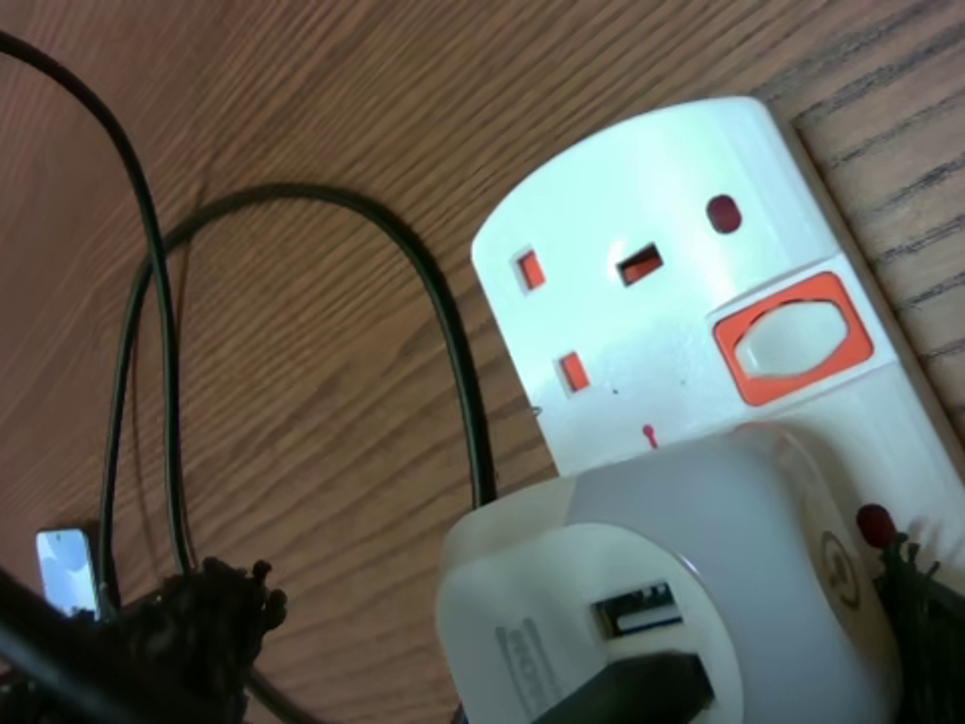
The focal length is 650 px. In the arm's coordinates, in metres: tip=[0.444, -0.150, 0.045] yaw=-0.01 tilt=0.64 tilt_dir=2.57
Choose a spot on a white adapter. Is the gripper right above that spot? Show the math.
White adapter: at (676, 552)
Where the gripper would land: (568, 598)
Offset right in the image ≈ 0.018 m
Offset up in the image ≈ 0.013 m
Image right, in the arm's axes = (cos(yaw), sin(yaw)) = (cos(-0.01), sin(-0.01)) = (1.000, -0.010)
Image up, in the arm's axes = (-sin(yaw), cos(yaw)) = (0.010, 1.000)
Move = offset right · image right + offset up · image up = 0.018 · (1.000, -0.010) + 0.013 · (0.010, 1.000) = (0.018, 0.013) m
New position = tip + move = (0.444, -0.150) + (0.018, 0.013) = (0.462, -0.137) m
Length of the move = √(0.018² + 0.013²) = 0.022 m
Lined up (within 0.02 m)? 0.022 ≥ 0.02, so no
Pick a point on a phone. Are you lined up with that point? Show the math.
Phone: at (63, 546)
Where the gripper would land: (568, 598)
Offset right in the image ≈ -0.343 m
Offset up in the image ≈ -0.086 m (measured in the arm's xy plane; from this camera angle, the point appears above the landing spot)
Image right, in the arm's axes = (cos(yaw), sin(yaw)) = (cos(-0.01), sin(-0.01)) = (1.000, -0.010)
Image up, in the arm's axes = (-sin(yaw), cos(yaw)) = (0.010, 1.000)
Move = offset right · image right + offset up · image up = -0.343 · (1.000, -0.010) + (-0.086) · (0.010, 1.000) = (-0.344, -0.083) m
New position = tip + move = (0.444, -0.150) + (-0.344, -0.083) = (0.100, -0.233) m
Length of the move = √((-0.344)² + (-0.083)²) = 0.354 m
Lined up (within 0.02 m)? 0.354 ≥ 0.02, so no
